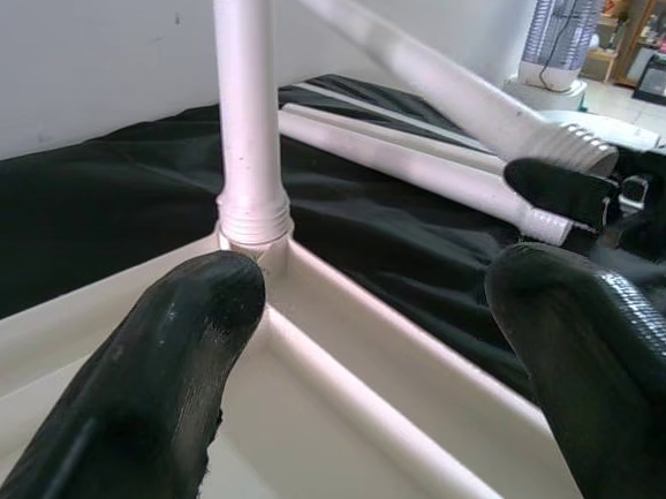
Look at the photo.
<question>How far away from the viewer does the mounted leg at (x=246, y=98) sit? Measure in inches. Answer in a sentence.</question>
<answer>Looking through the camera, the mounted leg at (x=246, y=98) is about 11.1 inches away.</answer>
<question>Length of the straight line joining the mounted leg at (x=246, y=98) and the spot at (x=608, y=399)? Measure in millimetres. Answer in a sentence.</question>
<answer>In the real scene, the mounted leg at (x=246, y=98) and the spot at (x=608, y=399) are separated by 262 millimetres, point to point.</answer>
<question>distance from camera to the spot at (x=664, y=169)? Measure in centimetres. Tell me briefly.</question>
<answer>The depth of the spot at (x=664, y=169) is 23.5 centimetres.</answer>
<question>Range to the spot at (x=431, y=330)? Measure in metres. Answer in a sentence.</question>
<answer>The distance between the lens and the spot at (x=431, y=330) is 0.300 metres.</answer>
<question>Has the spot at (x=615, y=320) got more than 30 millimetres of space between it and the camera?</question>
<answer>yes</answer>
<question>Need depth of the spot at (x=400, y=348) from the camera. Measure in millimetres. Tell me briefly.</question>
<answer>The spot at (x=400, y=348) is at a depth of 274 millimetres.</answer>
